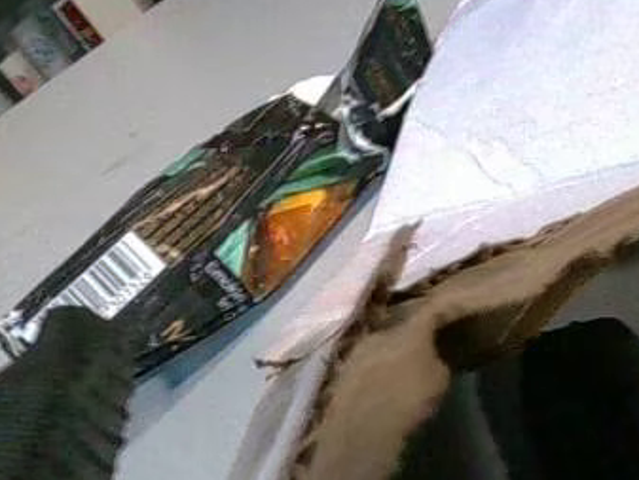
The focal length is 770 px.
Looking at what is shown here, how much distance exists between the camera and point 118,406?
0.09 meters

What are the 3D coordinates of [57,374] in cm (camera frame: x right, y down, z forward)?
(-2.7, 1.4, 7.7)

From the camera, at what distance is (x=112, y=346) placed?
89 mm

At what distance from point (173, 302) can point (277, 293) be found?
0.080 ft

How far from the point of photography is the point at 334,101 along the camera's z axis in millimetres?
197

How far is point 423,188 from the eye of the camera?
5.70 inches

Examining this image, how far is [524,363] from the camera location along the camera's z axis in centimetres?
9.4

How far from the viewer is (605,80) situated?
121 millimetres

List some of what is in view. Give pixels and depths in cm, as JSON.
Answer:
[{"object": "wrapper", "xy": [226, 224], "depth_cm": 18.2}]

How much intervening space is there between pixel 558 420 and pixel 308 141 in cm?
12.1

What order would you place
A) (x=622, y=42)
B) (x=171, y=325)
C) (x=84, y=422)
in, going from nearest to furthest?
(x=84, y=422), (x=622, y=42), (x=171, y=325)

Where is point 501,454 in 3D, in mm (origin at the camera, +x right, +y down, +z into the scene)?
(24, 28, 101)

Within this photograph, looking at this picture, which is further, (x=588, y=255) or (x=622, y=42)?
(x=622, y=42)

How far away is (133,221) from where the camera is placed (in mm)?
186

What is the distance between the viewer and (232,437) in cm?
14.5

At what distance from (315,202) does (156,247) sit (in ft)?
0.13
